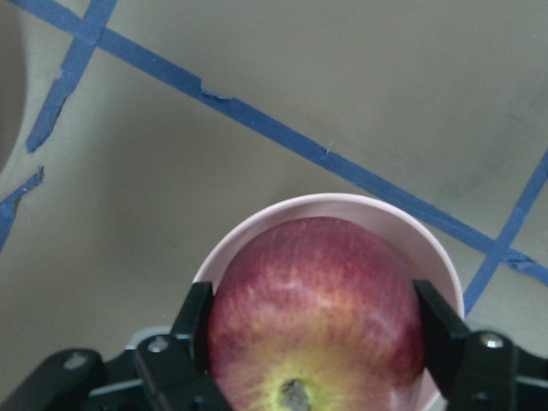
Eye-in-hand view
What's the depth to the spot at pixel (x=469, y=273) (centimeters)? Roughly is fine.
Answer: 23 centimeters.
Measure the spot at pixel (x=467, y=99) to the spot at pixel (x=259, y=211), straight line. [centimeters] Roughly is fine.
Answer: 13 centimeters.
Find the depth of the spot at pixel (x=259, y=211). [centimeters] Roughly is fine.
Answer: 19 centimeters.
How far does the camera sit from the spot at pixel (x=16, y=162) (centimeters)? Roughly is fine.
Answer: 19 centimeters.
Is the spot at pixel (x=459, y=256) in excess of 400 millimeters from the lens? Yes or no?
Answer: No.
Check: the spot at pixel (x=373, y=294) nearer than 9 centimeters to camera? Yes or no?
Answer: No.
